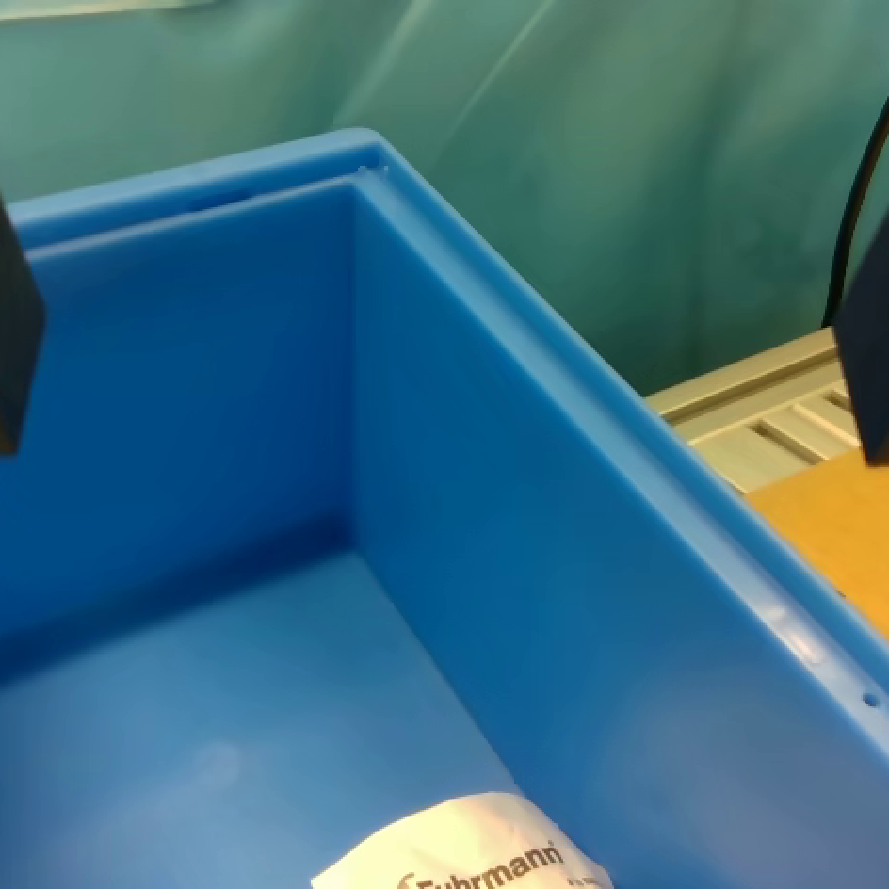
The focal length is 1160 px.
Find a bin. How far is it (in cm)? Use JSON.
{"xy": [338, 554], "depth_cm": 36.0}
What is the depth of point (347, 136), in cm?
26.5
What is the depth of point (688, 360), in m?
0.60
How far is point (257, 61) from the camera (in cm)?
40.8
